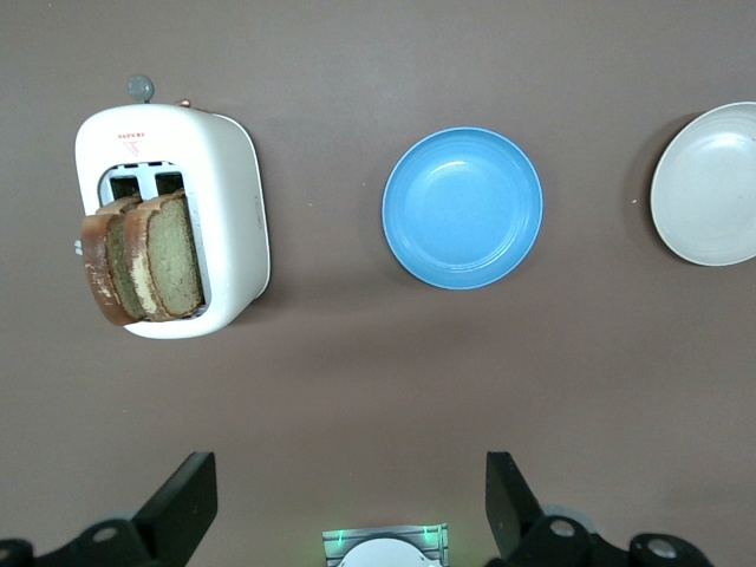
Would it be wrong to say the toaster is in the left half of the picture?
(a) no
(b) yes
(a)
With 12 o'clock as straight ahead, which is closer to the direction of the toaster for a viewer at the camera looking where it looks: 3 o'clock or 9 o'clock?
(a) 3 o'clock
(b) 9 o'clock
(b)
